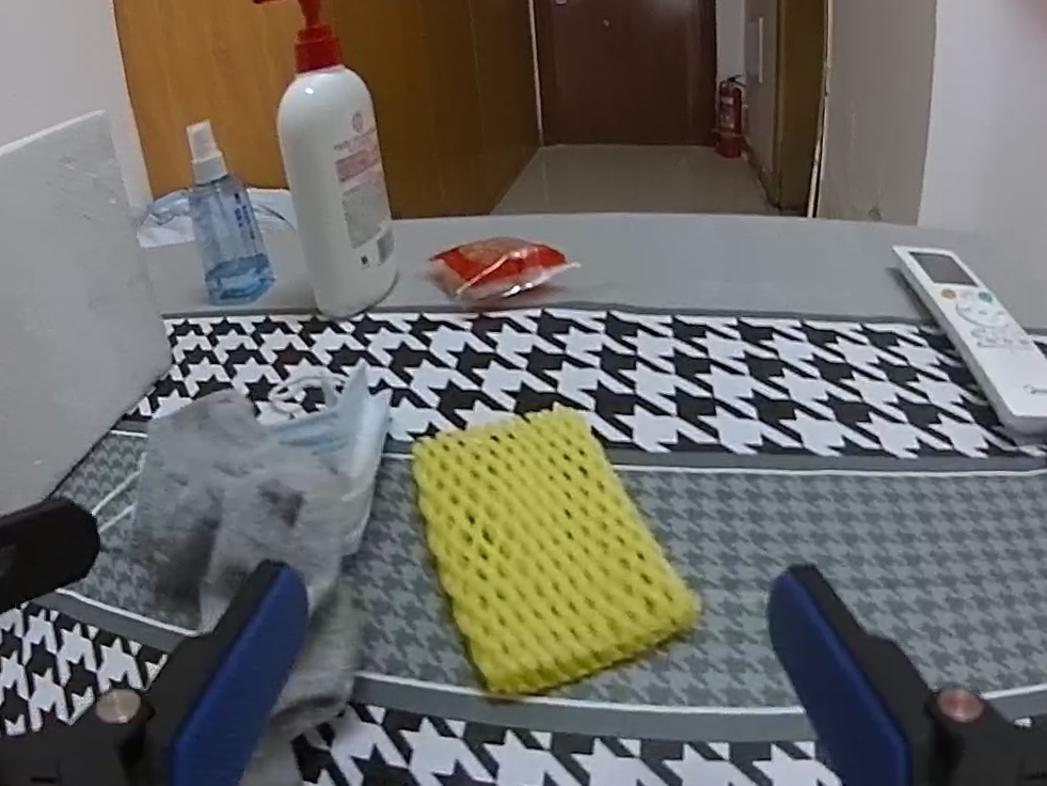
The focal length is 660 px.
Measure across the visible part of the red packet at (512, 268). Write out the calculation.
True size ≈ 8.4 cm
Edge pixels: (435, 283), (568, 258)
Size in pixels = √((568 − 435)² + (283 − 258)²) = 135 px
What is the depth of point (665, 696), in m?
0.170
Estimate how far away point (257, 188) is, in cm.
145.6
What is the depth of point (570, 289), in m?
0.387
